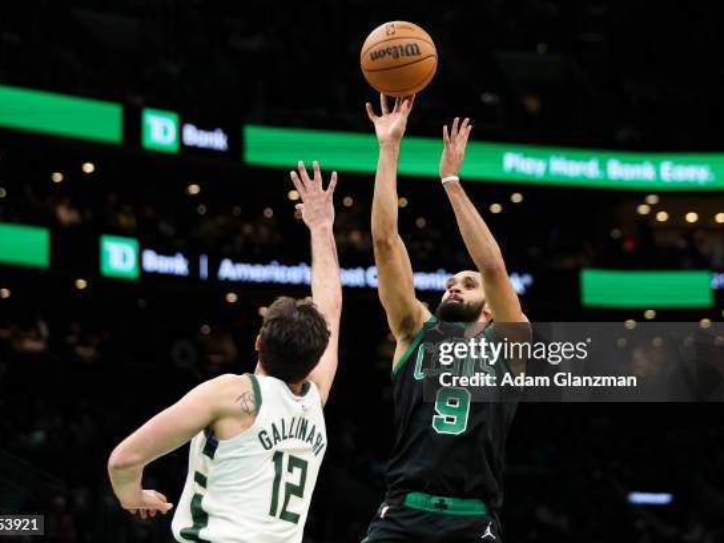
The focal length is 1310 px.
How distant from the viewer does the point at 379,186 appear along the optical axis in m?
6.43

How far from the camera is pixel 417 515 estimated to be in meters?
6.08

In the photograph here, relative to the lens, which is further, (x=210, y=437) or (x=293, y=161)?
(x=293, y=161)

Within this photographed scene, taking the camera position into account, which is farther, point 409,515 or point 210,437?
point 409,515

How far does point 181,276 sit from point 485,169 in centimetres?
749

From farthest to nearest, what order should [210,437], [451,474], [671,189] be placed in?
[671,189] > [451,474] > [210,437]

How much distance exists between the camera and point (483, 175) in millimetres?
29339

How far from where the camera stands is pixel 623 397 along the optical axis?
102 feet

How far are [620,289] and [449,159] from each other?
2394 centimetres

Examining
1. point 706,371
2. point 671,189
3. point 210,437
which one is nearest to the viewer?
point 210,437

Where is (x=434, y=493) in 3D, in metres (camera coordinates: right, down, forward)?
(0.34, 1.03, 6.10)

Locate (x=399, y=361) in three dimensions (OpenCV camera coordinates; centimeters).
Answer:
(19, 44, 644)

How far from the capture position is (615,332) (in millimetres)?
31150

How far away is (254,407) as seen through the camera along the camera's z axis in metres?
4.98

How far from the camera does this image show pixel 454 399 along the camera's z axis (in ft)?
20.4

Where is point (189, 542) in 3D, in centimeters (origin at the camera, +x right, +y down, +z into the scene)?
(-65, 103, 495)

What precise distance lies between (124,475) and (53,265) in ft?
66.0

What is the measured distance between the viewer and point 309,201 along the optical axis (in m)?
6.34

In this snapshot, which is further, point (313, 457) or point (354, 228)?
point (354, 228)

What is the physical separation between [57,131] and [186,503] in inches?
811

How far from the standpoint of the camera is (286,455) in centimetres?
506

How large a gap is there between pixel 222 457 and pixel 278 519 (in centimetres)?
34

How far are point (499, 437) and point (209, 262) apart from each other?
68.6 ft
